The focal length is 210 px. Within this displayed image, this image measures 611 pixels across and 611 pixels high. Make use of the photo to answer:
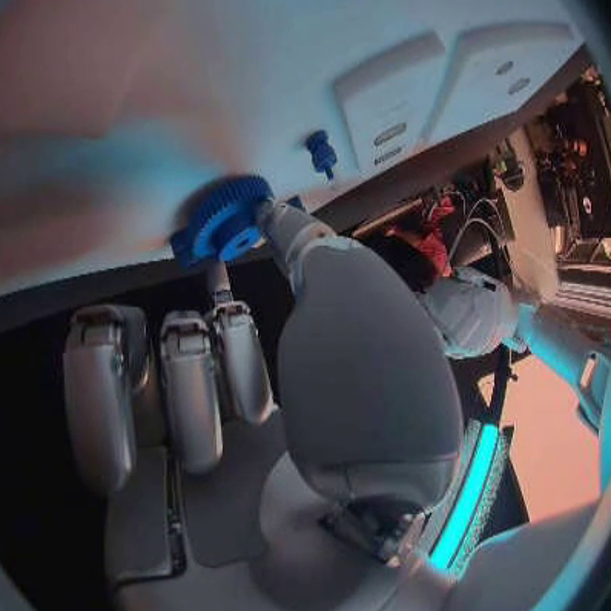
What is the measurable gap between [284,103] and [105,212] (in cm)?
8.7

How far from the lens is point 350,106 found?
2.93 inches

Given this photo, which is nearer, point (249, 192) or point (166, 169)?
point (166, 169)

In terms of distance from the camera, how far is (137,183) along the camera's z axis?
60 millimetres

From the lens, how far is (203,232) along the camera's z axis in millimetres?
113

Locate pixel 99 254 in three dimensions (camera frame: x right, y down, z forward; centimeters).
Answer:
(-12.2, -2.3, 8.2)

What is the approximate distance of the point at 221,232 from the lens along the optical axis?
122 mm

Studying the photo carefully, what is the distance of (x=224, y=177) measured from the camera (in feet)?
0.311

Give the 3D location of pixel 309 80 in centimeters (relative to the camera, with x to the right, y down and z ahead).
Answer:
(0.4, -6.6, 5.9)

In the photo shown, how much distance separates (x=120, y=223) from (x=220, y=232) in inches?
2.43

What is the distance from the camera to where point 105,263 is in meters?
0.095

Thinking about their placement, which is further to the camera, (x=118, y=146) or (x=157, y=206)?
(x=157, y=206)

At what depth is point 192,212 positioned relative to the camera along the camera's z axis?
11.0cm

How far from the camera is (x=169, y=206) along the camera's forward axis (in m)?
0.089

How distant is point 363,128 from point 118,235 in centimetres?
14.5

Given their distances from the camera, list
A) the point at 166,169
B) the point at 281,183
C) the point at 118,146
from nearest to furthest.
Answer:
1. the point at 118,146
2. the point at 166,169
3. the point at 281,183

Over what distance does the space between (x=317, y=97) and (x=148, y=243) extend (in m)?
0.124
